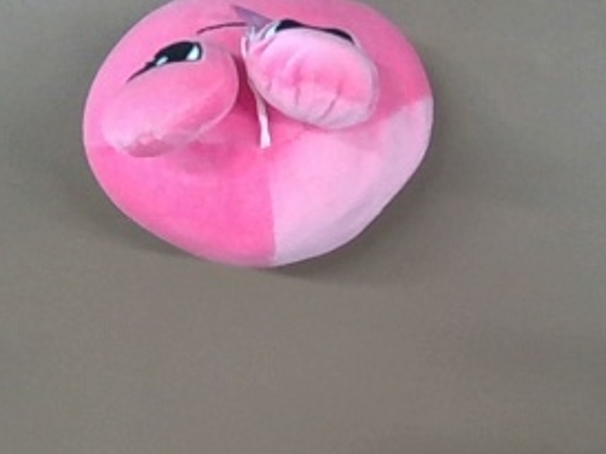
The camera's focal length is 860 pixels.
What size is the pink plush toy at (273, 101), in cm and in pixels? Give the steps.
Actual size ≈ 16.4 cm
Edge pixels: (146, 229), (368, 7)
Apparent size = √((368 − 146)² + (229 − 7)²) = 314 px
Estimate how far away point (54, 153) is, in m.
0.542
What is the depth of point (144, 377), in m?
0.580
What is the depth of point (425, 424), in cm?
58.1
